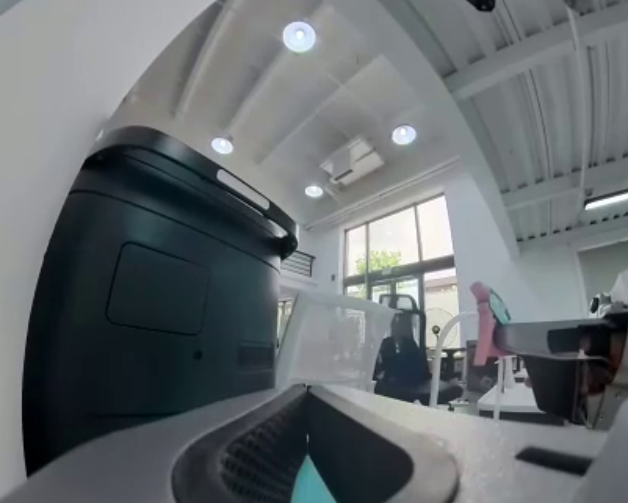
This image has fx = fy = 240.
1. I'm trying to tell which is farther from the camera, the spot at pixel [182, 325] or the spot at pixel [193, 121].
[A] the spot at pixel [193, 121]
[B] the spot at pixel [182, 325]
[A] the spot at pixel [193, 121]
2. camera to the spot at pixel [198, 386] longer than camera to the spot at pixel [470, 140]?
[A] Yes
[B] No
[B] No
3. What distance is the spot at pixel [310, 149] from the camera at?
[A] 569 cm
[B] 353 cm
[A] 569 cm
4. What distance is the spot at pixel [370, 193] from the camera at?
[A] 818 cm
[B] 416 cm
[C] 583 cm
[D] 296 cm
[C] 583 cm
5. Estimate the distance that separates the spot at pixel [193, 121] and the spot at pixel [288, 137].
[A] 638 cm
[B] 243 cm
[C] 394 cm
[B] 243 cm
6. The spot at pixel [288, 137] is less than 800 cm from camera, true?
[A] No
[B] Yes
[B] Yes
